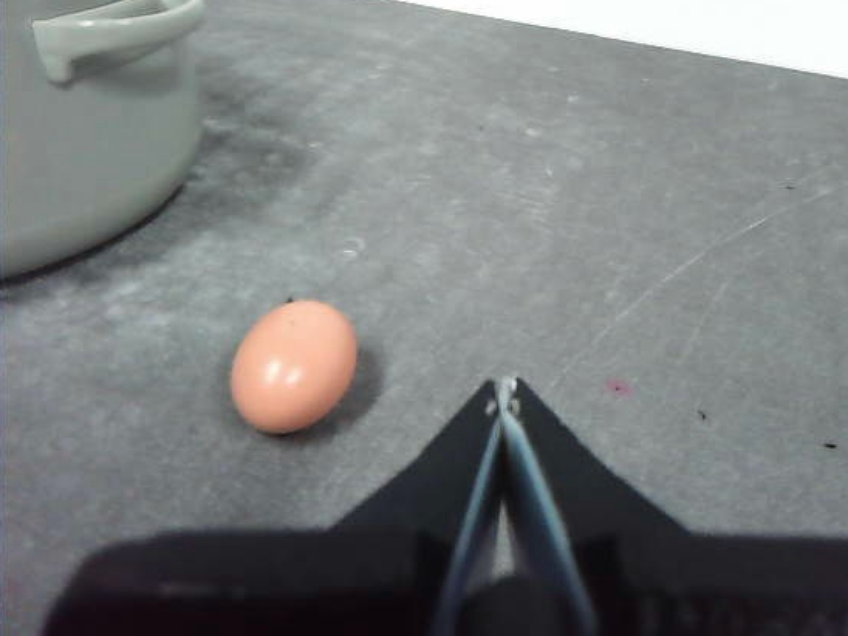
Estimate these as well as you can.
### Determine whether the pot located at column 82, row 95 lies to the right or left of the gripper in image coordinates.
left

### The egg: which way does the pot located at column 82, row 95 have to move to get there, right or left?
right

### With respect to the picture, does the pot located at column 82, row 95 head down or up to reach the egg?
down

